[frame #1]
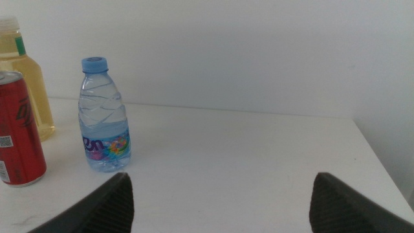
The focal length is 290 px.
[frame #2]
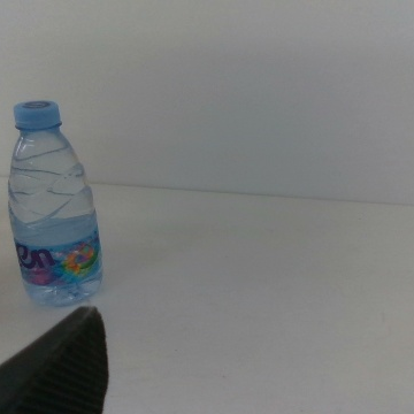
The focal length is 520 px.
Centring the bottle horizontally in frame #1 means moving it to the right.
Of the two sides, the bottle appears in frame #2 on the left.
